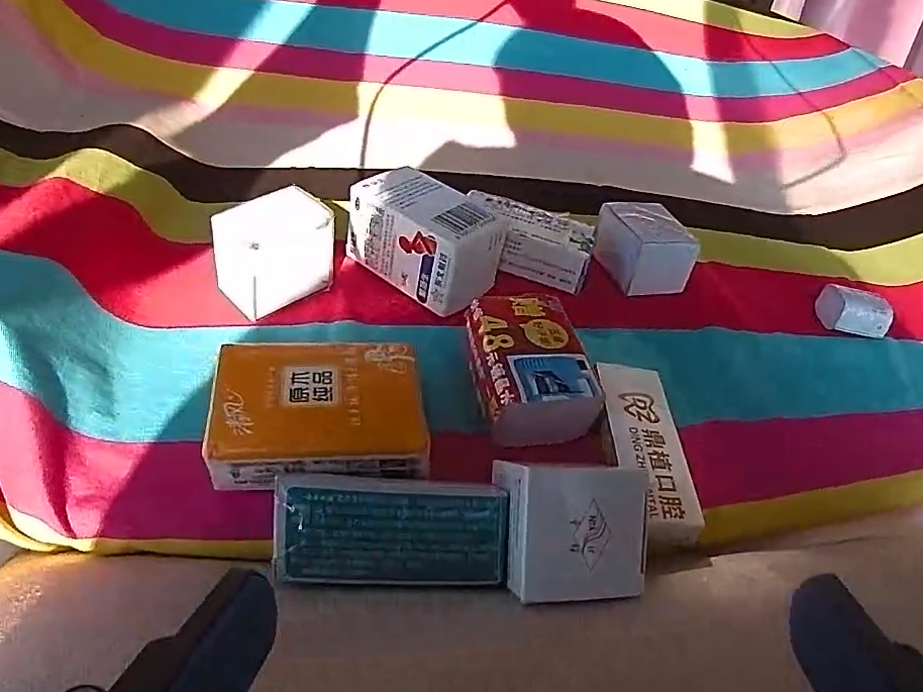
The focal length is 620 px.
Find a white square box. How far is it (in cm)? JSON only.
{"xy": [575, 532], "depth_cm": 17.9}
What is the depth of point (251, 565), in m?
0.178
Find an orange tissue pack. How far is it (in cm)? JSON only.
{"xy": [315, 411], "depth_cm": 19.2}
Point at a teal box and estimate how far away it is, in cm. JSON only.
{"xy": [391, 539], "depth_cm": 17.4}
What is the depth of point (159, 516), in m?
0.180
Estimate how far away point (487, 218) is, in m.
0.274
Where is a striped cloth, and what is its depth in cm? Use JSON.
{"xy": [20, 330], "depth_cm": 16.6}
